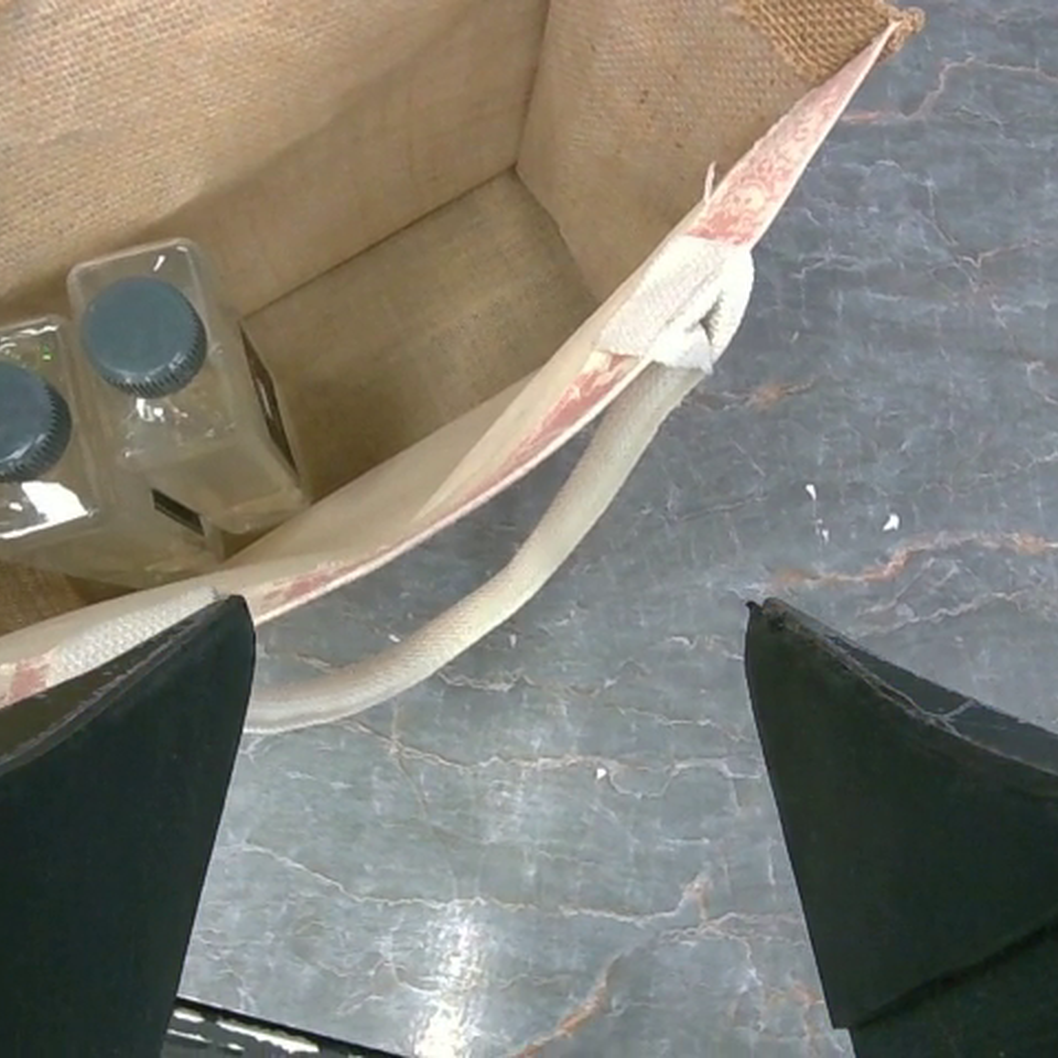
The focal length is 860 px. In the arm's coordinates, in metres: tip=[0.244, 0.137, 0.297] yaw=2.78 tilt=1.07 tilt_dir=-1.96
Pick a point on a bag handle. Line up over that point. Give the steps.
Bag handle: at (322, 699)
Going straight down, the gripper lands at: (464, 669)
Gap right in the image ~ -0.050 m
Gap up in the image ~ -0.014 m
Image right, in the arm's axes = (cos(yaw), sin(yaw)) = (cos(2.78), sin(2.78)) = (-0.935, 0.354)
Image up, in the arm's axes = (-sin(yaw), cos(yaw)) = (-0.354, -0.935)
Move = gap right * image right + gap up * image up = -0.050 * (-0.935, 0.354) + (-0.014) * (-0.354, -0.935) = (0.052, -0.005) m
New position = tip + move = (0.244, 0.137) + (0.052, -0.005) = (0.296, 0.132) m
Distance to move = sqrt(0.052**2 + (-0.005)**2) = 0.052 m
Already lined up (within 0.02 m)? 0.052 >= 0.02, so no
